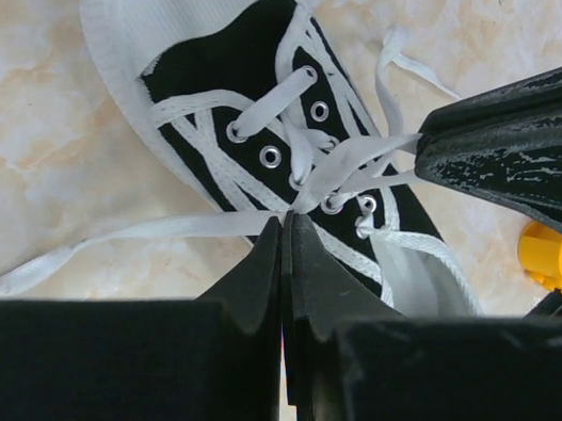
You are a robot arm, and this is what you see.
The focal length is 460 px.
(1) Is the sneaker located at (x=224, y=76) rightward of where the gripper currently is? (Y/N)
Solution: N.
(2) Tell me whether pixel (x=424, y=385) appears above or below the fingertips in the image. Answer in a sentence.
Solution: Pixel (x=424, y=385) appears below the fingertips in the image.
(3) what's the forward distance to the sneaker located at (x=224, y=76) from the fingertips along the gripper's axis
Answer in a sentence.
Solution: Depth-wise, along the approach, the sneaker located at (x=224, y=76) lies in front of the fingers by 0.060 meters.
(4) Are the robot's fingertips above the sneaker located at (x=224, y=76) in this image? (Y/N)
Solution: N.
